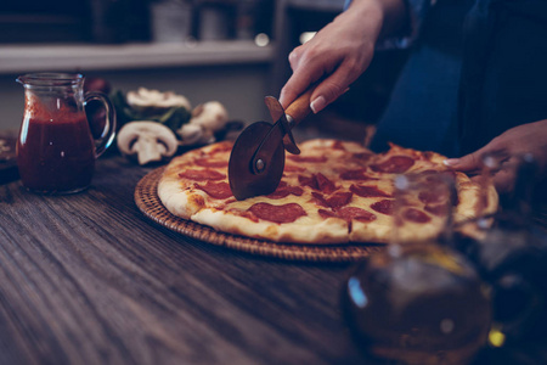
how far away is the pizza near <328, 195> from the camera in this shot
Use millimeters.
722 mm

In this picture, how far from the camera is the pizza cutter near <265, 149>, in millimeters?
676 mm

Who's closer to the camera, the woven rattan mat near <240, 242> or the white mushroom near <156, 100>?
the woven rattan mat

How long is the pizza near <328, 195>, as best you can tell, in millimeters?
307 mm

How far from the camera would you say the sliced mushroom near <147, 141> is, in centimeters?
85.4 cm

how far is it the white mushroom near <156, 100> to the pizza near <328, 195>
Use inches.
12.0 in

